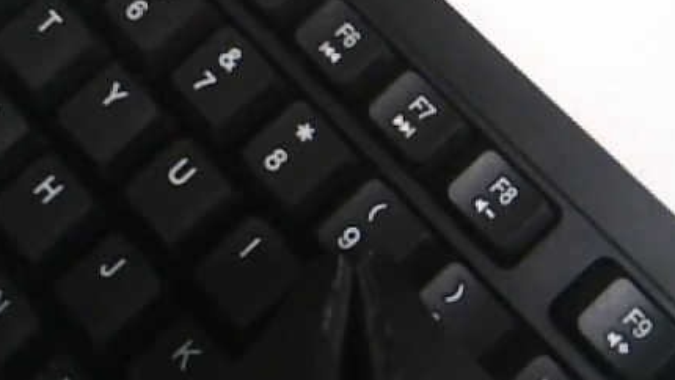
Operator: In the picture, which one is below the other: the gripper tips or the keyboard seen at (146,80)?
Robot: the gripper tips
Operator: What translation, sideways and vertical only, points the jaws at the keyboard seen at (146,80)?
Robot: 3.6cm left, 3.4cm up
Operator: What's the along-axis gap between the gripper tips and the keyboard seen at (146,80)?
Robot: 3.3cm
